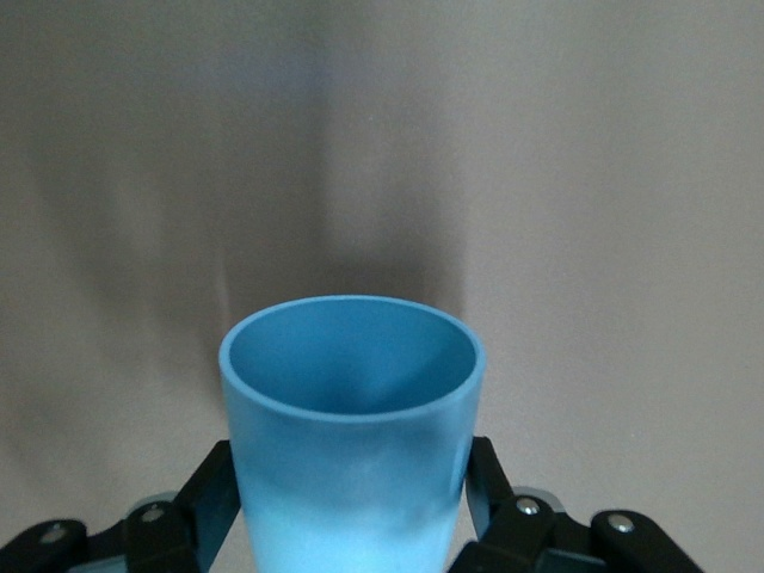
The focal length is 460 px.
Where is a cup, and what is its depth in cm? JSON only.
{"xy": [351, 393], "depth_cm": 17.9}
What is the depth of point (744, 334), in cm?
20.7
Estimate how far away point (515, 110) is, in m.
0.181
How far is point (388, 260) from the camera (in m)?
0.184
